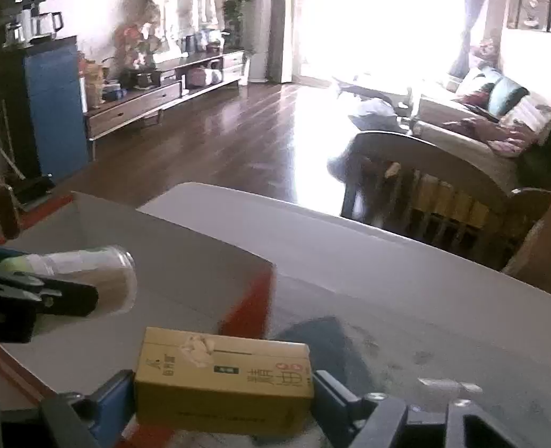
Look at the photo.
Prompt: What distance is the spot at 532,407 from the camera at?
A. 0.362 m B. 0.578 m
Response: A.

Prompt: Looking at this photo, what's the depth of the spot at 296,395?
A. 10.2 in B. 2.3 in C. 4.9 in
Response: C.

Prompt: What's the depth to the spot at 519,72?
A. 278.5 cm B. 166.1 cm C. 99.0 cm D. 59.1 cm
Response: A.

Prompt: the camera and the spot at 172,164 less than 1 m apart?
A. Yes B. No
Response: B.

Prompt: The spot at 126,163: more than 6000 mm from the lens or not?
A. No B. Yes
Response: A.

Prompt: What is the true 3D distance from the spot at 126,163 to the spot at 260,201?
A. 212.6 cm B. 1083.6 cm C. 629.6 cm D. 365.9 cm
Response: A.

